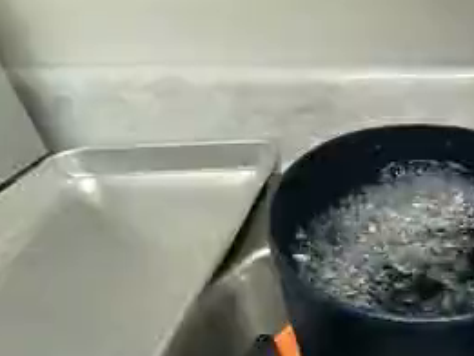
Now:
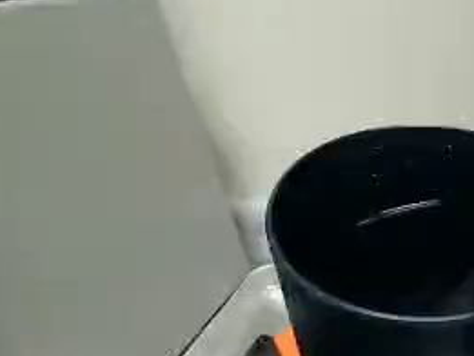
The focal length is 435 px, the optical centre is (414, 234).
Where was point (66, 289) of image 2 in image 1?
out of view
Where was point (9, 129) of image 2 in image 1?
out of view
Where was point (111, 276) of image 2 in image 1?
out of view
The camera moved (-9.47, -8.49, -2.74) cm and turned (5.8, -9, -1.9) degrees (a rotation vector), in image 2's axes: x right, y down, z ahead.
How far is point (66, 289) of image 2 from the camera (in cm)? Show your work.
Same point in image 1: out of view, so can't triangulate
Estimated depth ≈ 29.6 cm
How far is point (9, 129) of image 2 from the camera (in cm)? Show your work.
Same point in image 1: out of view, so can't triangulate
Estimated depth ≈ 25.9 cm
